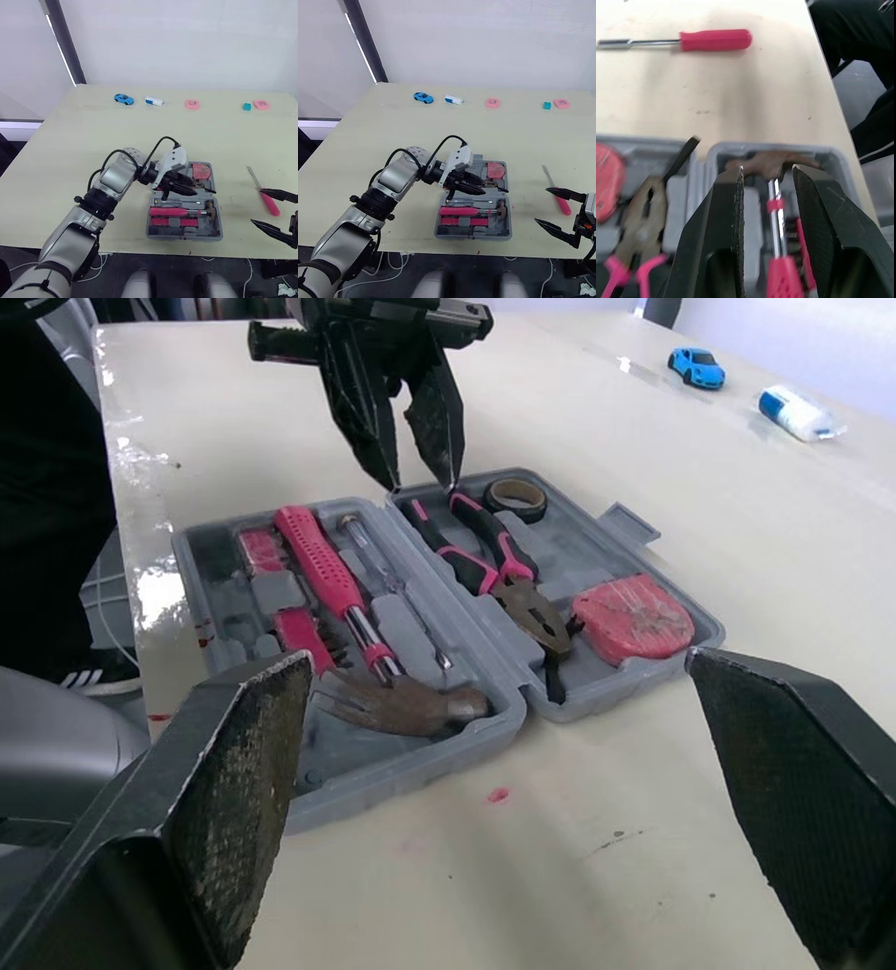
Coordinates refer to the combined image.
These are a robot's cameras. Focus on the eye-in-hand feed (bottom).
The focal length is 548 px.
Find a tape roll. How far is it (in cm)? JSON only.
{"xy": [515, 495], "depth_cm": 37.1}
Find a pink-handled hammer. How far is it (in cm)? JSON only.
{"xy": [332, 589], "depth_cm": 28.2}
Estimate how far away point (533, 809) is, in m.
0.22
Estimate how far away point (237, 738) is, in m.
0.07
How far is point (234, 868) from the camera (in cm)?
6.7
